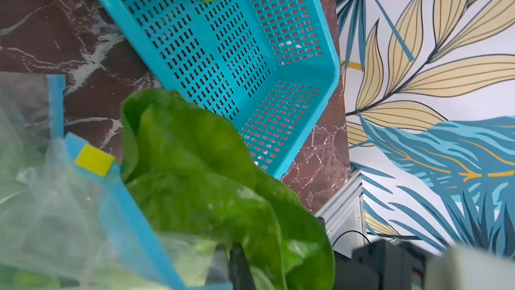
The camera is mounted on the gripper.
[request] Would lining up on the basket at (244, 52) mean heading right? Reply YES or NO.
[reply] YES
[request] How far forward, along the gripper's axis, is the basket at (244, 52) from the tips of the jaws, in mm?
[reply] Around 347 mm forward.
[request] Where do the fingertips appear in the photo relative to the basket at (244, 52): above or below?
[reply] The fingertips appear below the basket at (244, 52) in the photo.
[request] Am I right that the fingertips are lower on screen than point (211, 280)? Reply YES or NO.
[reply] NO.
